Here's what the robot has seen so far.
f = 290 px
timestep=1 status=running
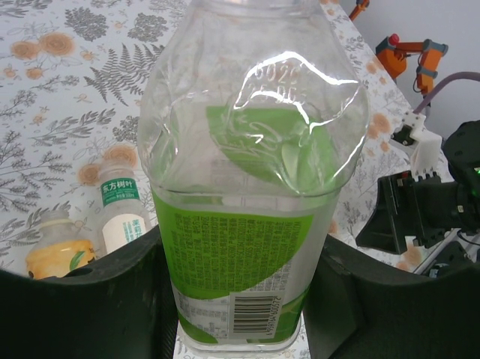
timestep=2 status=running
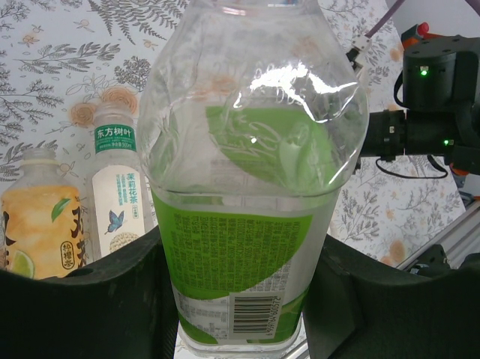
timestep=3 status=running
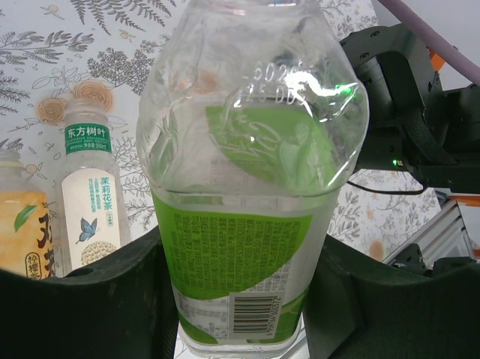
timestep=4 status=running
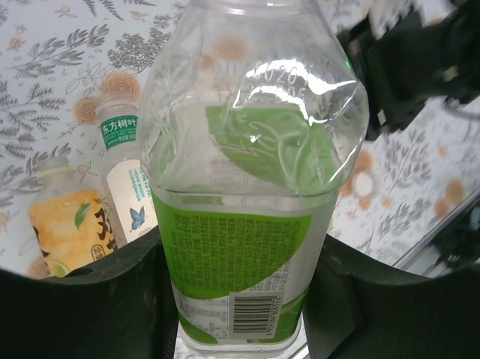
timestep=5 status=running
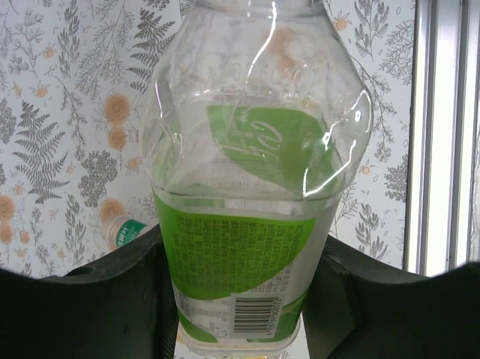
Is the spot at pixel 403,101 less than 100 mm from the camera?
no
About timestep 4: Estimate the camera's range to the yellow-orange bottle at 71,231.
About 252 mm.
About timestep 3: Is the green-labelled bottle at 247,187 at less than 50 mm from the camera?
no
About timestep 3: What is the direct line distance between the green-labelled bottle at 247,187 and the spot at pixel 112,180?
I get 230 mm.
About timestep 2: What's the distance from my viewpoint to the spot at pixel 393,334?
About 54 mm.
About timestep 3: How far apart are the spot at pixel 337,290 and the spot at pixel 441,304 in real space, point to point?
Just about 36 mm.
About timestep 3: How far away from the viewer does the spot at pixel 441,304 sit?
About 42 mm from the camera.
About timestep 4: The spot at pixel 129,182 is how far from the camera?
Somewhere near 270 mm.
